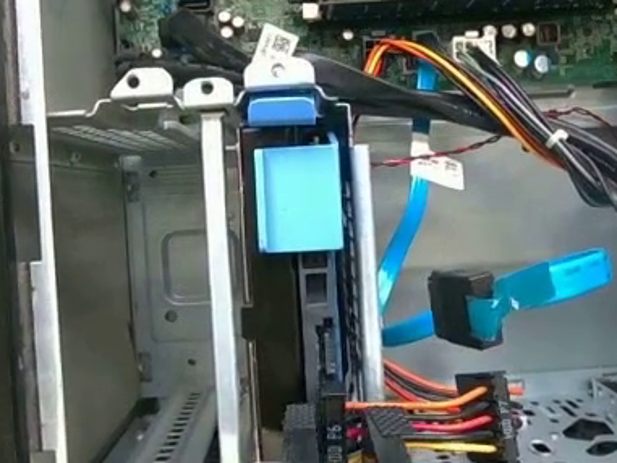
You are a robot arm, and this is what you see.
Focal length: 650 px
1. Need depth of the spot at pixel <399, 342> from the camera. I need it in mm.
218
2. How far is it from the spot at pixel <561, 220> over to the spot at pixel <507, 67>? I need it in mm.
83
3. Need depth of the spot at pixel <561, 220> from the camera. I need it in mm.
322
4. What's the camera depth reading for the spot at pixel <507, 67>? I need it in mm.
296
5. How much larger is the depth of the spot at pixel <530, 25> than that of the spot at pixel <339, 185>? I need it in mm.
124
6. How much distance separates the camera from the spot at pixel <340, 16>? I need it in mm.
280
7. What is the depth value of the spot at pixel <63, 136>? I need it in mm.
211
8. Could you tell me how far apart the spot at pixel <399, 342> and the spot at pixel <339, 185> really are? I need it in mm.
77
